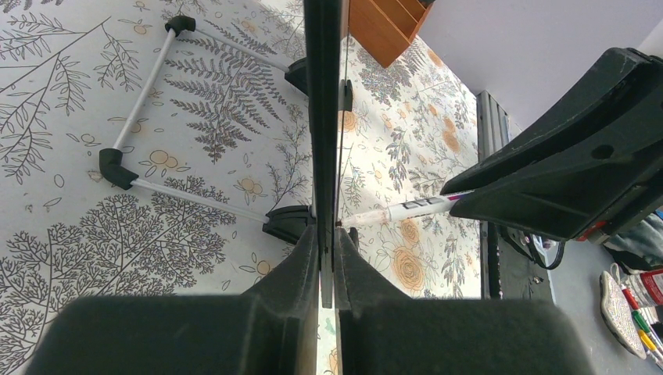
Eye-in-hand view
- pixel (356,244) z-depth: 27.5 centimetres
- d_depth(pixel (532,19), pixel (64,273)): 46.0 centimetres
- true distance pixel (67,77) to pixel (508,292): 45.0 centimetres
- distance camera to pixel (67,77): 19.7 centimetres
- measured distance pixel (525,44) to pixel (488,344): 77.0 centimetres
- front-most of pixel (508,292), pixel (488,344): pixel (488,344)
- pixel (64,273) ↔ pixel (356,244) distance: 18.8 centimetres
